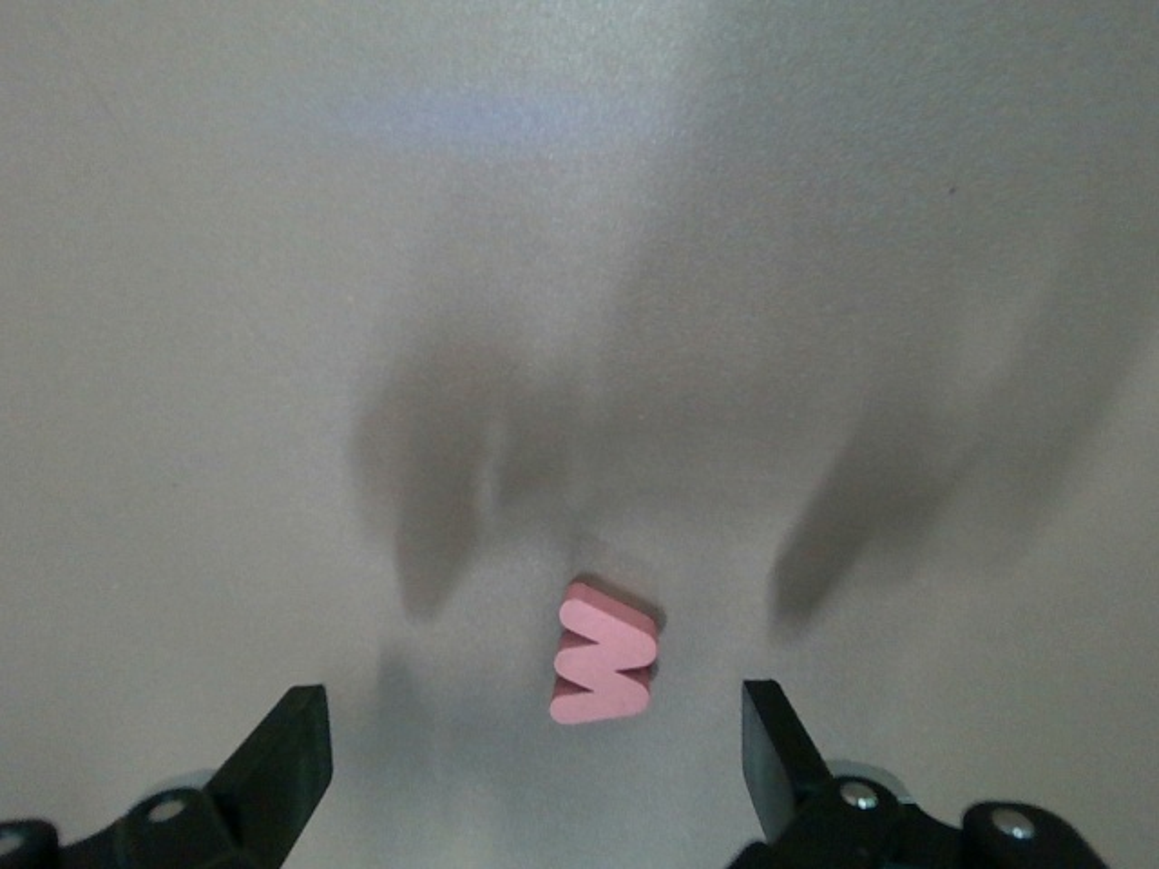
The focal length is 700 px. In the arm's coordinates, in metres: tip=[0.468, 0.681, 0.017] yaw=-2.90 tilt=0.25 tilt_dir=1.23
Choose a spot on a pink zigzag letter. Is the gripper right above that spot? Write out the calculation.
Pink zigzag letter: at (605, 656)
Where the gripper would land: (548, 654)
Gap right in the image ≈ 0.016 m
Gap up in the image ≈ 0.005 m
Image right, in the arm's axes = (cos(yaw), sin(yaw)) = (cos(-2.90), sin(-2.90)) = (-0.971, -0.239)
Image up, in the arm's axes = (-sin(yaw), cos(yaw)) = (0.239, -0.971)
Move = gap right · image right + gap up · image up = 0.016 · (-0.971, -0.239) + 0.005 · (0.239, -0.971) = (-0.014, -0.009) m
New position = tip + move = (0.468, 0.681) + (-0.014, -0.009) = (0.454, 0.672) m
Distance to move = √((-0.014)² + (-0.009)²) = 0.017 m
Lined up (within 0.02 m)? 0.017 < 0.02, so yes
